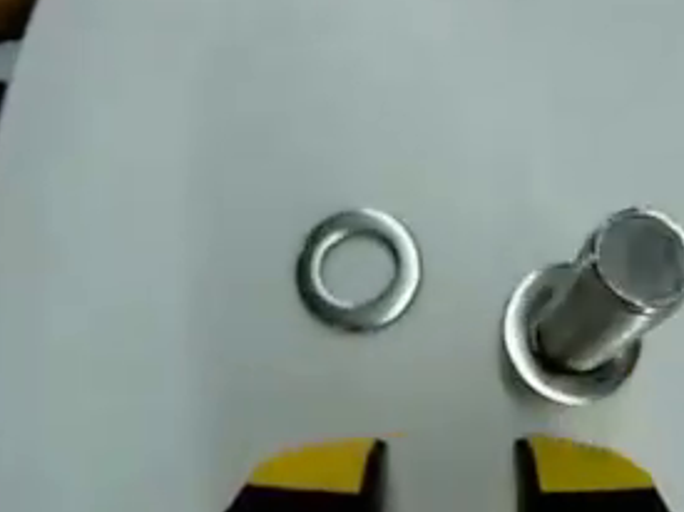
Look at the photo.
<question>Distance of the bolt at x=610, y=301 from the lens?
A. 28.5 cm B. 14.6 cm C. 3.8 cm D. 7.4 cm</question>
<answer>D.</answer>
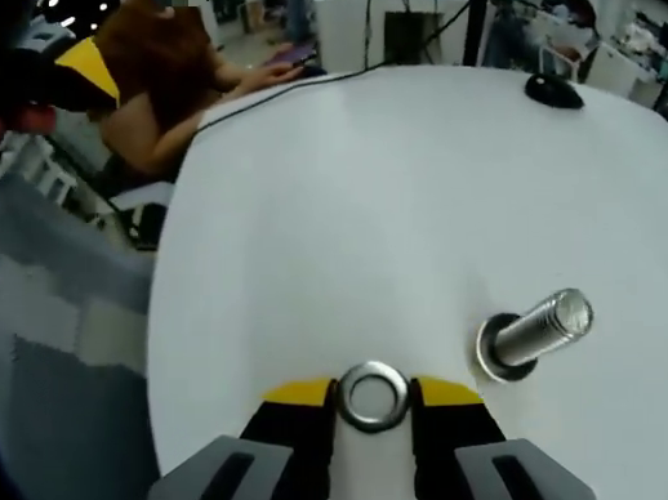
<question>Distance of the spot at pixel x=446, y=318 from the lens?
A. 51.9 cm B. 26.1 cm C. 102.8 cm D. 13.2 cm</question>
<answer>D.</answer>
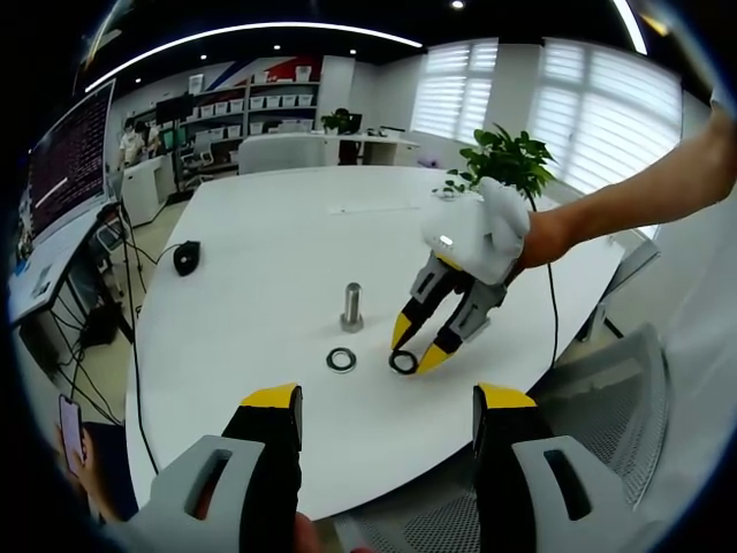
<question>Distance of the spot at pixel x=230, y=324 from the lens?
A. 29.7 cm B. 15.3 cm</question>
<answer>A.</answer>
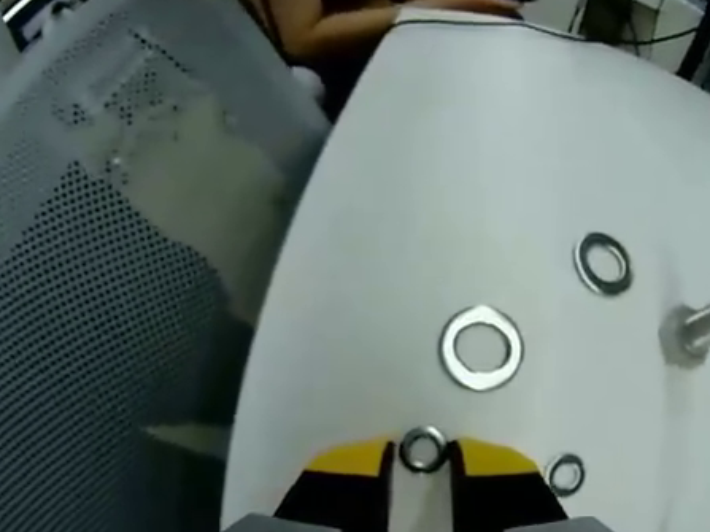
<question>Distance of the small washer at x=423, y=451 from the lens?
A. 11.5 cm B. 17.7 cm C. 27.2 cm</question>
<answer>A.</answer>
